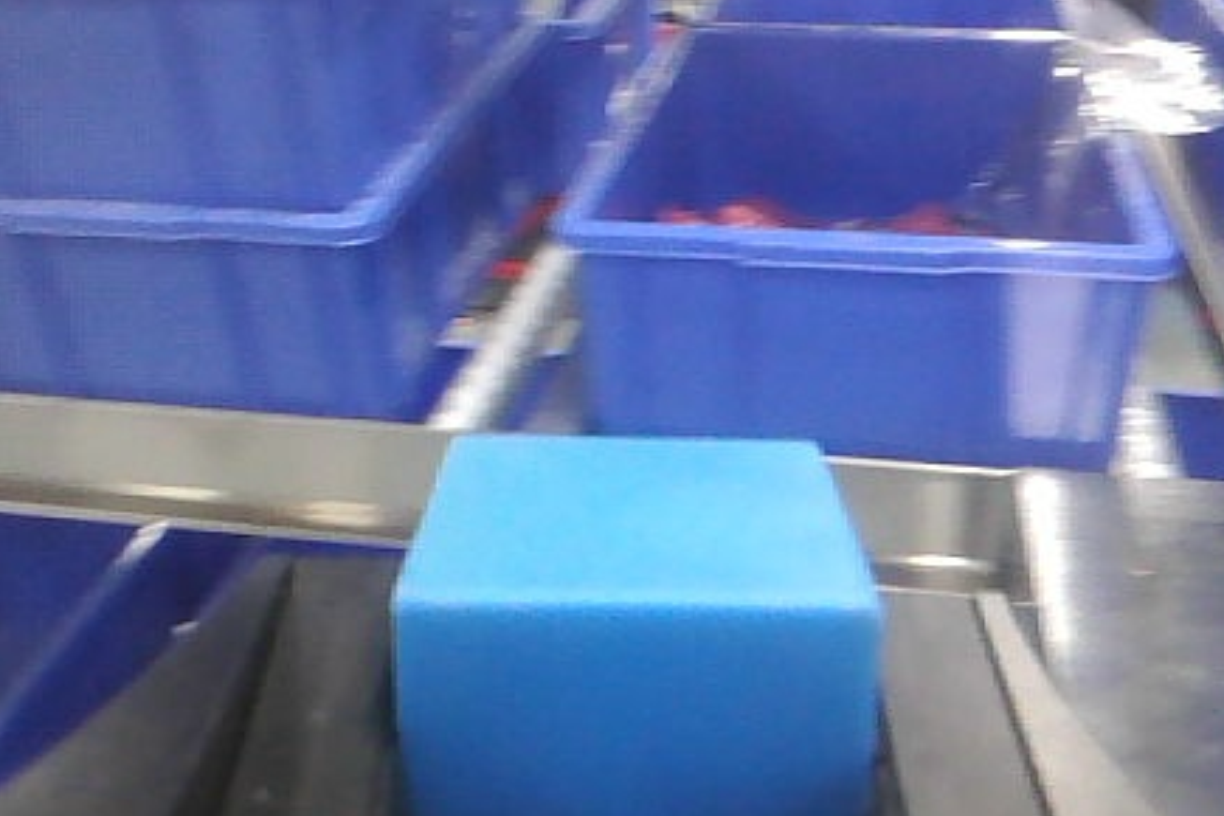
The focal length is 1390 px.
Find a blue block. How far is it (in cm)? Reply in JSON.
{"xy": [645, 693], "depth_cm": 9.6}
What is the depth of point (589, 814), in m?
0.101
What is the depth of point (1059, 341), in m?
0.800
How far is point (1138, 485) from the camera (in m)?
0.781
